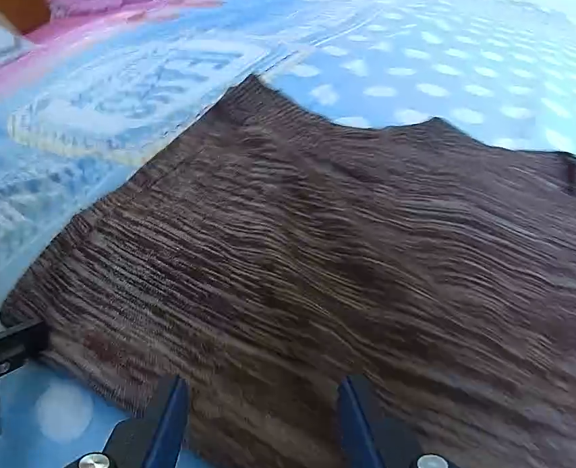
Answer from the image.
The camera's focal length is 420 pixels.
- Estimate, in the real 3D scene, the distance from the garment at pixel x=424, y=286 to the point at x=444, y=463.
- 11.9 centimetres
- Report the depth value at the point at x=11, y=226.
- 24.2 centimetres
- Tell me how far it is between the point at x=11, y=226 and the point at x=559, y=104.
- 51.4 centimetres
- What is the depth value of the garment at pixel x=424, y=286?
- 18.4 centimetres
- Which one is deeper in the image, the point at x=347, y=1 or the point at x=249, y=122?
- the point at x=347, y=1
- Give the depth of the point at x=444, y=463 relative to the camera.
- 7.1 centimetres
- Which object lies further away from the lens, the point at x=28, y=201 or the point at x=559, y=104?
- the point at x=559, y=104
